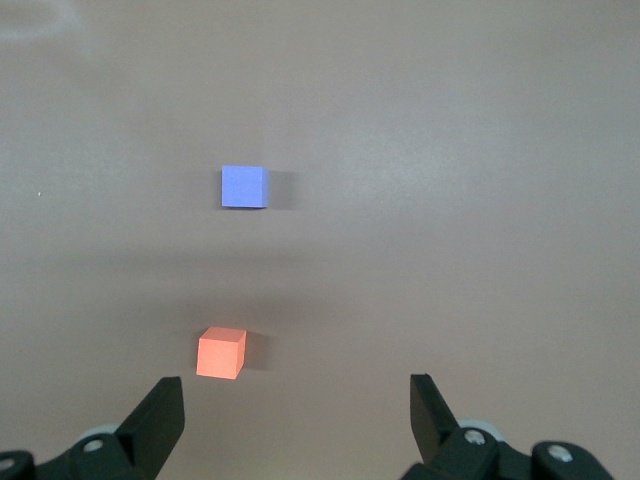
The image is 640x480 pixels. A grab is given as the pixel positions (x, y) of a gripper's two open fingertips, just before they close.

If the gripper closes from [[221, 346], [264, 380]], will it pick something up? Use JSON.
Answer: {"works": false, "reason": "finger_hits_object"}

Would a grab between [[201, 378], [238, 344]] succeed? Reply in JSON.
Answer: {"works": false, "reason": "finger_hits_object"}

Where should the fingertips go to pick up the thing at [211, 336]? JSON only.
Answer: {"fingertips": [[197, 345], [249, 356]]}

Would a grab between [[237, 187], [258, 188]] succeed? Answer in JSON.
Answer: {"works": false, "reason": "too_narrow"}

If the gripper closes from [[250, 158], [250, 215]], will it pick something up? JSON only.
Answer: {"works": true}

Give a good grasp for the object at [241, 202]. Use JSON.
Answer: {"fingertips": [[231, 211], [262, 161]]}

